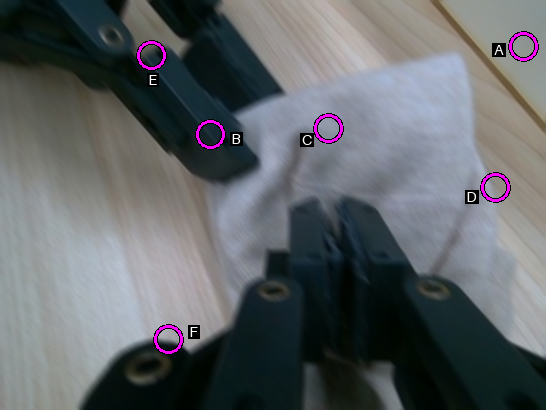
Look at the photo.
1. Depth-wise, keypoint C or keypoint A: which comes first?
keypoint C
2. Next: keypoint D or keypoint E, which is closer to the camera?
keypoint E
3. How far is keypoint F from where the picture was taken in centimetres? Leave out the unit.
11.0
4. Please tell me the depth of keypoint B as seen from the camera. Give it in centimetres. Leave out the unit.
10.2
